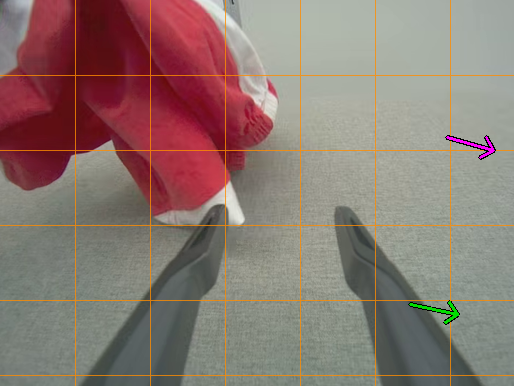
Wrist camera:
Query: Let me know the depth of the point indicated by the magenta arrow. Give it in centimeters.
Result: 24.1 cm.
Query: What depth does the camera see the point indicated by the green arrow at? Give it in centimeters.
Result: It's 14.0 cm away.
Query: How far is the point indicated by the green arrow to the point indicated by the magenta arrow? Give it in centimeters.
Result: Estimated: 18.9 cm.
